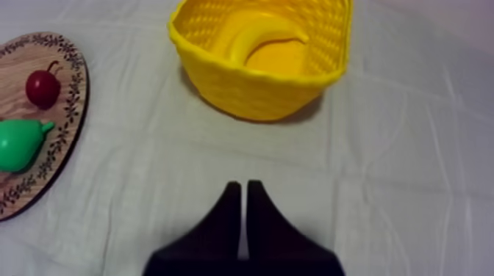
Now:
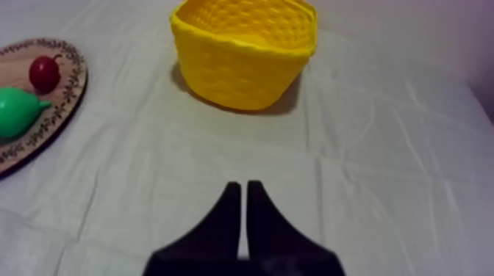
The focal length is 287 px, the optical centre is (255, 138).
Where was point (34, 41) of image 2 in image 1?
[30, 37]
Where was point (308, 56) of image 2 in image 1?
[335, 80]
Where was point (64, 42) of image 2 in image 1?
[61, 38]
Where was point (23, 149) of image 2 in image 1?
[35, 182]
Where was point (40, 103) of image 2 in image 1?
[43, 128]
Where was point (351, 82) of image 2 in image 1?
[383, 71]
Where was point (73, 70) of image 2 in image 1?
[73, 77]
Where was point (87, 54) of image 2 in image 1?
[87, 51]
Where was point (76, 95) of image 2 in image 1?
[79, 111]
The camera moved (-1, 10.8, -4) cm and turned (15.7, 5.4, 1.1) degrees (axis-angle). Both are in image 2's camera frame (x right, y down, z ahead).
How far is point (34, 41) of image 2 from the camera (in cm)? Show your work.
In image 1: (30, 37)
Lens distortion: too large to triangulate
Depth by eye ≈ 37.6 cm
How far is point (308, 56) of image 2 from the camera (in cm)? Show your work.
In image 1: (335, 80)
Lens distortion: small
Without the rotation = (335, 80) rotated by (-15.7, -5.4, -1.1) degrees = (305, 159)
Parallax in y = 159 - 56 = 103 px
Pixels from centre = 159 - 138 = 21 px
Depth = (focal length * move down - pixels from centre * move ahead) / parallax = (287 * 10.8 - 21 * (-4)) / 103 = (3099.6 - (-84)) / 103 = 3183.6 / 103 = 30.9 cm
